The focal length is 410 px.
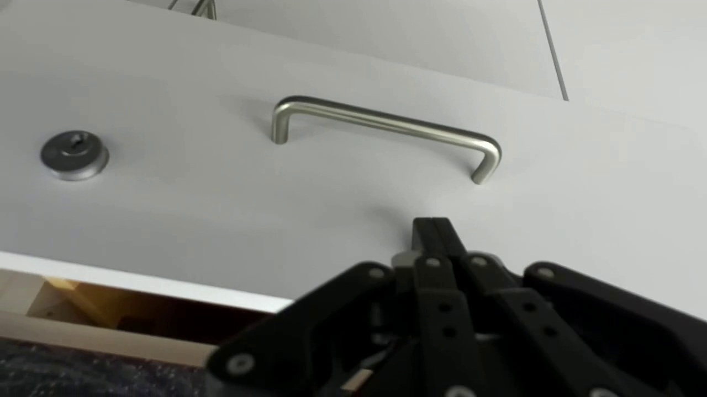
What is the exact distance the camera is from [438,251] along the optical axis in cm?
13.7

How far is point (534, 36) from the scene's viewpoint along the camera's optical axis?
51.3cm

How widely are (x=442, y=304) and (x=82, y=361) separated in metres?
0.219

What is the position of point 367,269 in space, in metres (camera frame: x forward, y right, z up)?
(0.121, 0.003, -0.021)

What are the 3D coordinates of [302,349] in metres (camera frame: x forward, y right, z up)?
(0.091, -0.012, -0.034)

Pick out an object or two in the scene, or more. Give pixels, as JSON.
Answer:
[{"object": "metal handle", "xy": [386, 122]}]

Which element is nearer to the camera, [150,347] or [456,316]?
[456,316]

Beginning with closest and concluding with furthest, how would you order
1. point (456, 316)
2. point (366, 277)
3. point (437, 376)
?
1. point (437, 376)
2. point (456, 316)
3. point (366, 277)

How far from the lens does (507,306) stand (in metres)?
0.098

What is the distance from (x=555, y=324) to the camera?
0.300 ft

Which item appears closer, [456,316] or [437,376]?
[437,376]

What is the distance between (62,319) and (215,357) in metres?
0.227

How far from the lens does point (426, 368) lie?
0.249 ft

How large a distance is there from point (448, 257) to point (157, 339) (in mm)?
189

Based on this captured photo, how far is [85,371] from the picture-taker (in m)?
0.219

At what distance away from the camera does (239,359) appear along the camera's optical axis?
8.7 cm

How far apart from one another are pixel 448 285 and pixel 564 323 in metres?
0.030

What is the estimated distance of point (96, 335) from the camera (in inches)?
9.09
